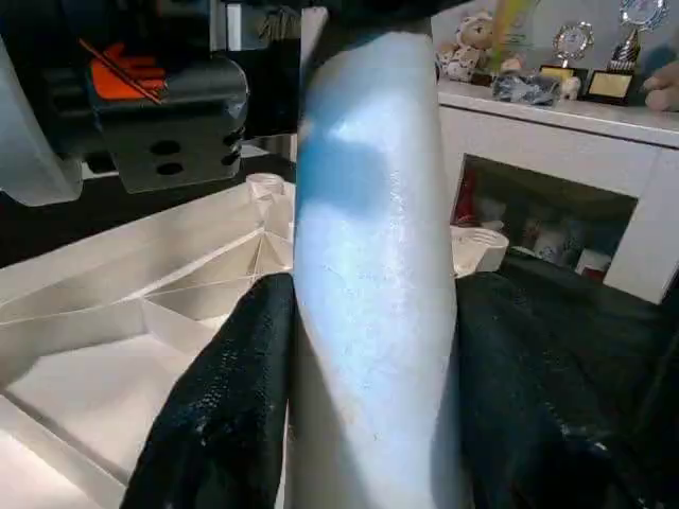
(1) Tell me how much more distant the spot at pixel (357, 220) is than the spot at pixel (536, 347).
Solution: 23mm
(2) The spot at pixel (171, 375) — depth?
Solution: 325mm
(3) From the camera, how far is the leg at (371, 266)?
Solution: 93mm
